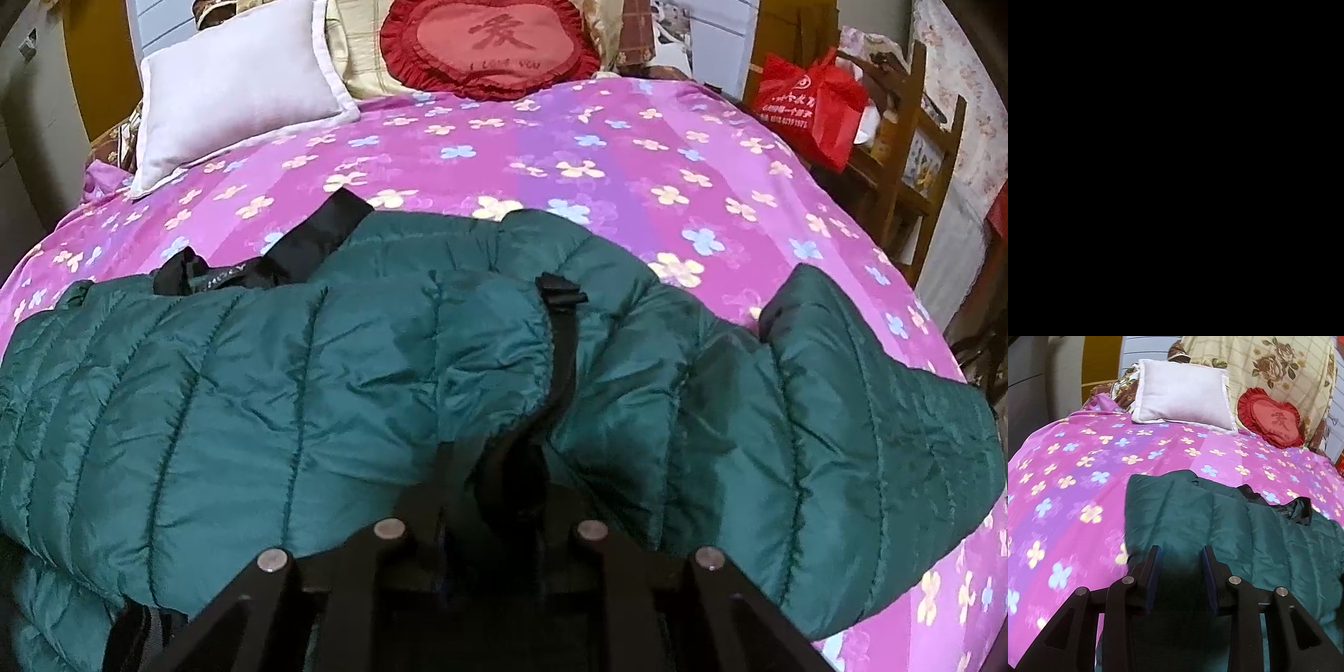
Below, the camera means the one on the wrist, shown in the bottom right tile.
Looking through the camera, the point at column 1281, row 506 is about 27.5 centimetres away.
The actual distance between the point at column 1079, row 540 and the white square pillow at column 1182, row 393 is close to 58.3 centimetres.
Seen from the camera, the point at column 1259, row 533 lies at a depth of 14.6 centimetres.
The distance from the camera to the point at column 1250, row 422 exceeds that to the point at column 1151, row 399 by 20.4 centimetres.
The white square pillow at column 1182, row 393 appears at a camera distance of 49.5 centimetres.
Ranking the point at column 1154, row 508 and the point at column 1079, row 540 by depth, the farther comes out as the point at column 1079, row 540.
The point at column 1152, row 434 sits 42.6 centimetres from the camera.
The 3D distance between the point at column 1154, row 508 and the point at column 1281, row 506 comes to 26.6 centimetres.
